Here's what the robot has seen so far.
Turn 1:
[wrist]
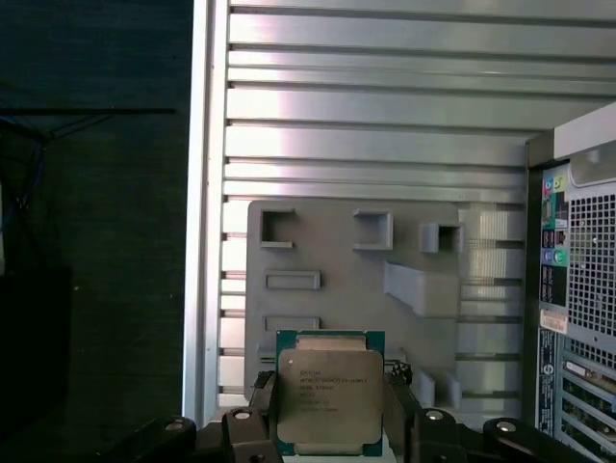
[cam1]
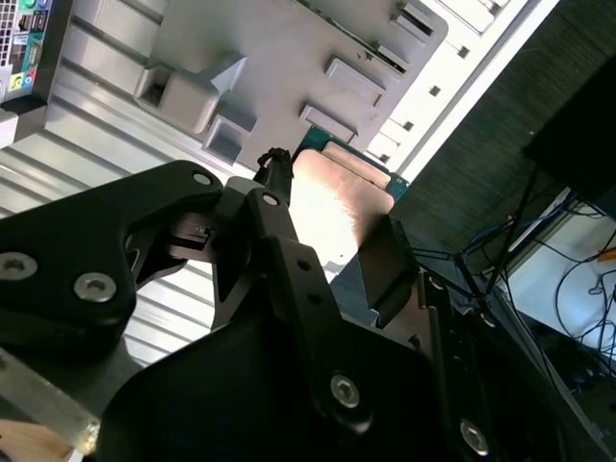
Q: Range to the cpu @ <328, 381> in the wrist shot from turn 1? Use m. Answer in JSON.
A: {"answer_m": 0.15}
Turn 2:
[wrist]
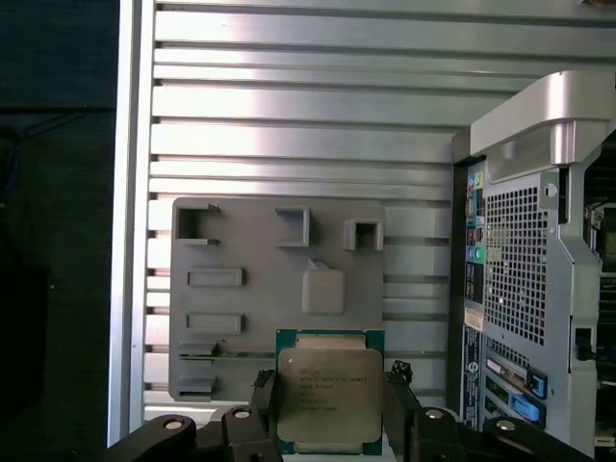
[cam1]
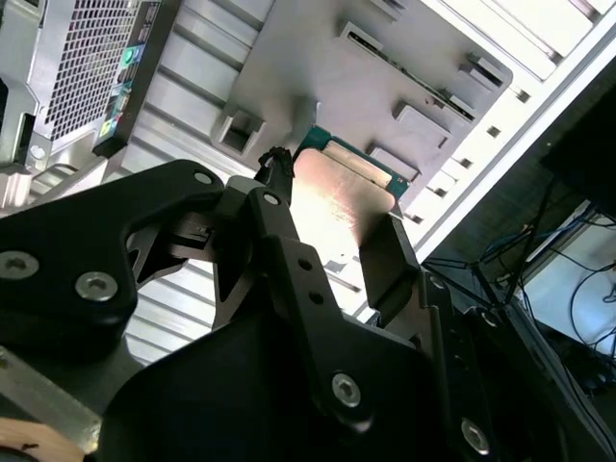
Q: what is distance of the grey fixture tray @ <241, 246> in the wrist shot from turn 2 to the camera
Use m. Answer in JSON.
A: {"answer_m": 0.39}
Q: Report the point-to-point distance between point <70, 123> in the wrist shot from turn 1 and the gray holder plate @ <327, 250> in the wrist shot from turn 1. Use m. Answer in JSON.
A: {"answer_m": 1.11}
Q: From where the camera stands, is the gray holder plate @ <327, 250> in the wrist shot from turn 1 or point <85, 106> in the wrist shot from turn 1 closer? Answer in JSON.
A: {"answer": "gray holder plate @ <327, 250> in the wrist shot from turn 1"}
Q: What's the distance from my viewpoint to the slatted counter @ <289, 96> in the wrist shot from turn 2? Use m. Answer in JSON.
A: {"answer_m": 0.40}
